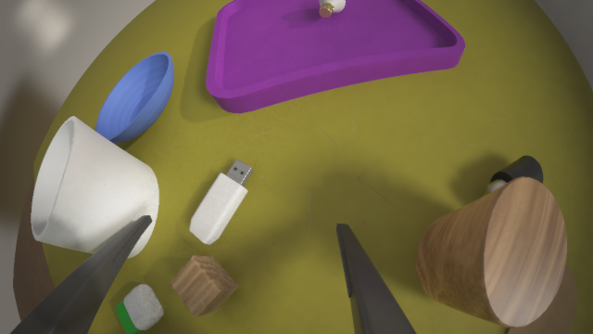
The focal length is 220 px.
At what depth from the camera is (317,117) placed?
13.5cm

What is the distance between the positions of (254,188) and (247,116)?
0.054 meters

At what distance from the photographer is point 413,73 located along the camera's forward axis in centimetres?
13.6

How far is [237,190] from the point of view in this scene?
114 mm

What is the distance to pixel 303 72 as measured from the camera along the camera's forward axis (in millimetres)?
129

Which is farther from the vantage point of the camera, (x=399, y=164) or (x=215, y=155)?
(x=215, y=155)

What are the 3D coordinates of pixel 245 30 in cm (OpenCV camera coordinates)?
(-5.4, -14.4, 19.3)

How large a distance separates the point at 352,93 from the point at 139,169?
15.7cm

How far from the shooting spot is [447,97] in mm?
124

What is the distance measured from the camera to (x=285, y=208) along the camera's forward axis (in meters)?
0.115

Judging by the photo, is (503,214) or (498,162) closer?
(503,214)

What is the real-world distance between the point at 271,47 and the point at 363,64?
8.8 cm

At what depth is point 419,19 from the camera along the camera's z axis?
16.0 cm

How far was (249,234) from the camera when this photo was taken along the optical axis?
11.3 cm

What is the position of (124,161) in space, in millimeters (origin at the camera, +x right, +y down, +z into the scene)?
(-112, -3, 110)

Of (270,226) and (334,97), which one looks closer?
(270,226)

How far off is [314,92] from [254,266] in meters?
0.115

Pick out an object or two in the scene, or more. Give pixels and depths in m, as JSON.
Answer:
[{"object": "mug", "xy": [90, 191], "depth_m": 0.077}, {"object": "bowl", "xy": [136, 97], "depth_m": 0.182}, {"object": "cube", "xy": [203, 285], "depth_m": 0.084}, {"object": "bulb", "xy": [331, 6], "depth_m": 0.159}, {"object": "plug", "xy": [220, 203], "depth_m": 0.112}, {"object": "tray", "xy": [316, 40], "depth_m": 0.164}]
